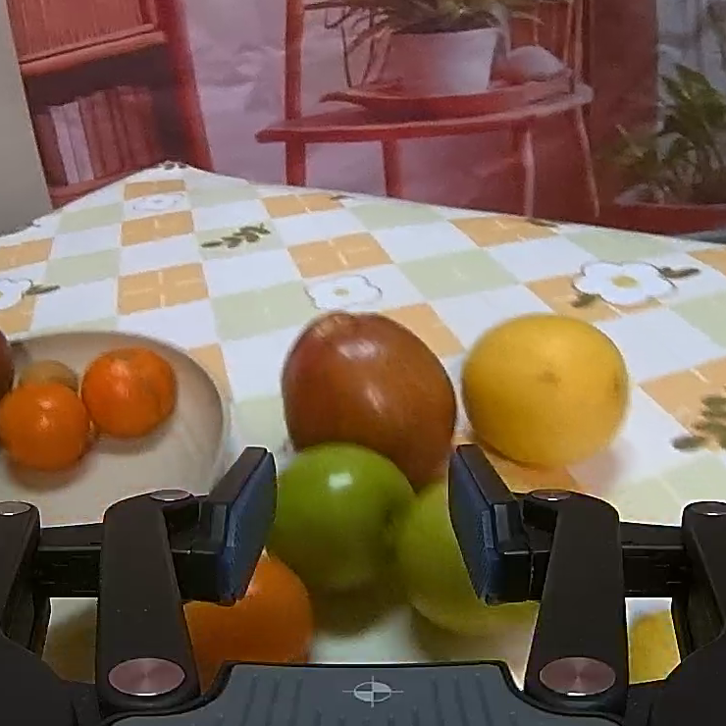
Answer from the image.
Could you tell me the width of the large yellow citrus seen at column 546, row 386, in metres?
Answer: 0.058 metres
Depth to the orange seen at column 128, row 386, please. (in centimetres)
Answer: 28.3 centimetres
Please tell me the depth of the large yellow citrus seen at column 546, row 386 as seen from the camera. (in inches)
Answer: 9.2 inches
